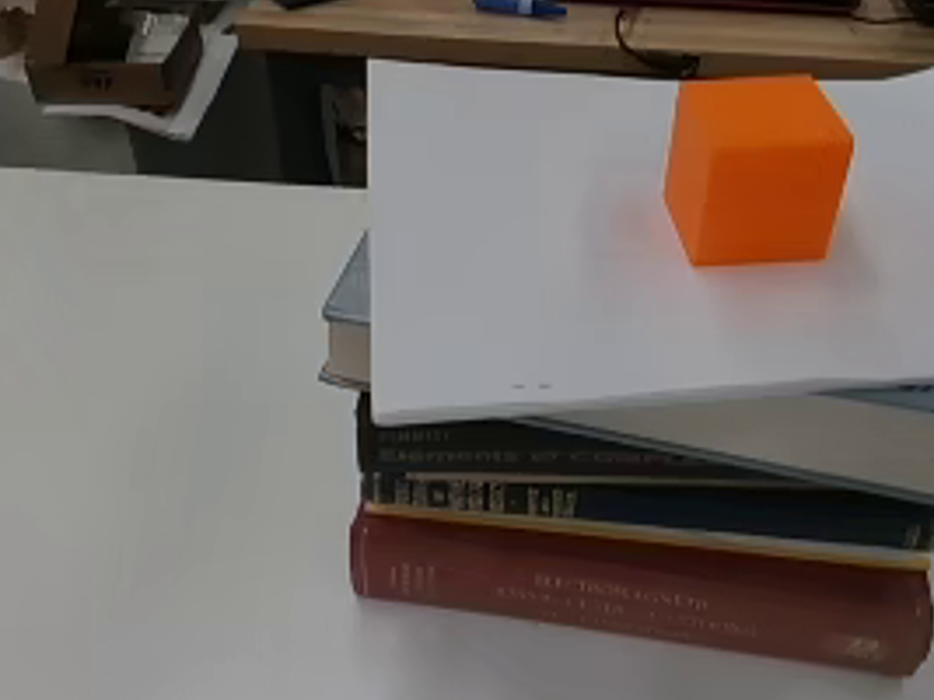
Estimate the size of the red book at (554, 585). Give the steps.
Actual size ≈ 23.6 cm
Opposite edges: (351, 564), (932, 626)
Size in pixels = √((932 − 351)² + (626 − 564)²) = 584 px
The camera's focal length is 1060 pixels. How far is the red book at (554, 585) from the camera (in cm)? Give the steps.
Distance = focal length × actual size ÷ size in pixels = 1060 × 23.6 ÷ 584 = 42.8 cm
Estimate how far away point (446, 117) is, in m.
0.479
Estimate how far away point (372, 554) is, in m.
0.458
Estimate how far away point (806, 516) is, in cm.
40.1
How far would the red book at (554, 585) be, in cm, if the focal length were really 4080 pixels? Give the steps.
Distance = focal length × actual size ÷ size in pixels = 4080 × 23.6 ÷ 584 = 164.9 cm
